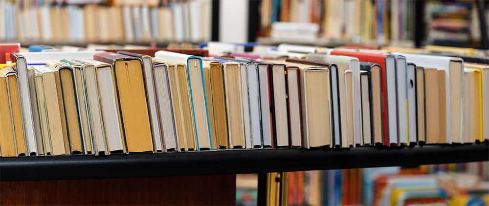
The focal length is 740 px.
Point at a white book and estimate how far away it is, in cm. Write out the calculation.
Position in the image: (25, 103)
Edge pixels: (19, 55), (32, 152)
Span in pixels = sqrt((32 - 19)^2 + (152 - 55)^2) = 98 px
Real span ≈ 20.7 cm
Distance from the camera = focal length * real span / span in pixels = 740 * 20.7 / 98 = 156.3 cm
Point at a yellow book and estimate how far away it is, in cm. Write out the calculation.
Position in the image: (131, 100)
Edge pixels: (120, 54), (144, 151)
Span in pixels = sqrt((144 - 120)^2 + (151 - 54)^2) = 100 px
Real span ≈ 21.8 cm
Distance from the camera = focal length * real span / span in pixels = 740 * 21.8 / 100 = 161.3 cm
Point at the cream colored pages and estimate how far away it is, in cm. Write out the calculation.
Position in the image: (280, 105)
Edge pixels: (277, 65), (283, 145)
Span in pixels = sqrt((283 - 277)^2 + (145 - 65)^2) = 80 px
Real span ≈ 18.6 cm
Distance from the camera = focal length * real span / span in pixels = 740 * 18.6 / 80 = 172.1 cm
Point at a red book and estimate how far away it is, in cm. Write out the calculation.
Position in the image: (383, 80)
Edge pixels: (367, 53), (396, 137)
Span in pixels = sqrt((396 - 367)^2 + (137 - 53)^2) = 89 px
Real span ≈ 21.4 cm
Distance from the camera = focal length * real span / span in pixels = 740 * 21.4 / 89 = 177.9 cm
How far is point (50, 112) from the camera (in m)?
1.590
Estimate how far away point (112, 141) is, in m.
1.627
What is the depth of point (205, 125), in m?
1.673
